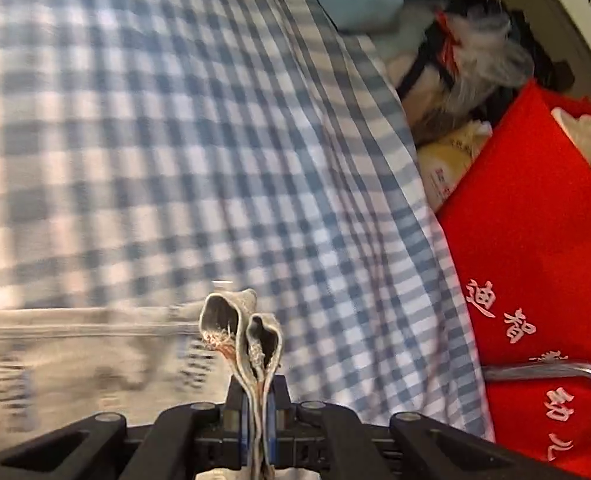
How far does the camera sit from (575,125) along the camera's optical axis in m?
0.45

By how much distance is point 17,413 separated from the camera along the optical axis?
19.5cm

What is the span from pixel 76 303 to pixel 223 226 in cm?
13.8

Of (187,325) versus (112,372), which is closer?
(112,372)

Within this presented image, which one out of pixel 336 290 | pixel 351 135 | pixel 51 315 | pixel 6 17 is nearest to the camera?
pixel 51 315

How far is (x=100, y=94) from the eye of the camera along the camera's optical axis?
30.8cm

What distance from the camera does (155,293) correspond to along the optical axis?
286mm

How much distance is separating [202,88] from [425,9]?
0.61 metres

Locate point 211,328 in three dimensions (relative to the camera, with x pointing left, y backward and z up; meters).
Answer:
(0.028, -0.143, -0.030)

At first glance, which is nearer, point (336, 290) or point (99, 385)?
point (99, 385)

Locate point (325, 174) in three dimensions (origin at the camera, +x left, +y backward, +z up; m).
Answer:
(-0.032, -0.457, 0.069)

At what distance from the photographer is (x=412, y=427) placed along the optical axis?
8.4 centimetres

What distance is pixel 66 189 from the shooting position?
26.5 centimetres

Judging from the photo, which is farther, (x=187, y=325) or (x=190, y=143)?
(x=190, y=143)

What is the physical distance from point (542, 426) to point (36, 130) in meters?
0.62

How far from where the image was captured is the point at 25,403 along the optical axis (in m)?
0.20

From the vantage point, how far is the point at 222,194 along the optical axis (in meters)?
0.36

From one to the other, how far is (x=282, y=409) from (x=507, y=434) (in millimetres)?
538

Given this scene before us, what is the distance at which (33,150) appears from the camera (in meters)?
0.26

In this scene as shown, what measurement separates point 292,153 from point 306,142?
33 mm

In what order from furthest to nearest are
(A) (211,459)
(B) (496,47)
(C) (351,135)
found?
(B) (496,47)
(C) (351,135)
(A) (211,459)

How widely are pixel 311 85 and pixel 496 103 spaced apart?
462 millimetres

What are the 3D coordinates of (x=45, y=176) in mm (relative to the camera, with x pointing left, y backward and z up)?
(165, -256, 46)
